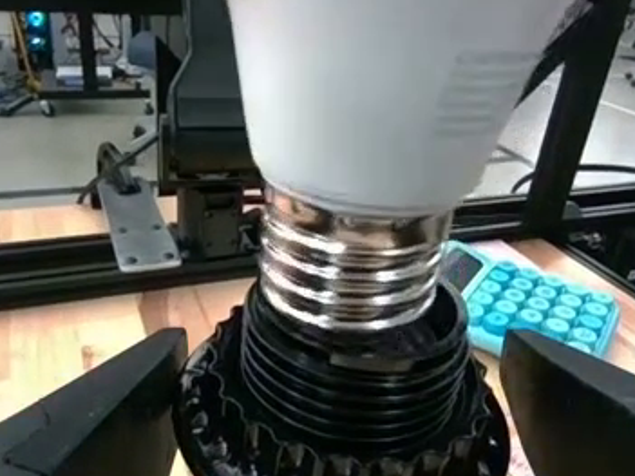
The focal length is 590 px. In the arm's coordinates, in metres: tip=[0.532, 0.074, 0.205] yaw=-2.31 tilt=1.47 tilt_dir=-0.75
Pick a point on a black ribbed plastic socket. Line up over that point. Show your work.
Black ribbed plastic socket: at (341, 409)
Going straight down, the gripper lands: below the picture
Offset right in the picture ~ -0.004 m
Offset up in the picture ~ -0.028 m (as if seen from straight overhead; perspective puts the point's pixel above the landing spot)
Picture right, in the arm's axes = (cos(yaw), sin(yaw)) = (cos(-2.31), sin(-2.31)) = (-0.674, -0.739)
Picture up, in the arm's axes = (-sin(yaw), cos(yaw)) = (0.739, -0.674)
Move = offset right * picture right + offset up * picture up = -0.004 * (-0.674, -0.739) + (-0.028) * (0.739, -0.674) = (-0.018, 0.022) m
Goal = tip + move = (0.532, 0.074) + (-0.018, 0.022) = (0.514, 0.096) m
Length of the move = sqrt((-0.018)**2 + 0.022**2) = 0.028 m
Lined up before moving (within 0.02 m)? 0.028 >= 0.02, so no
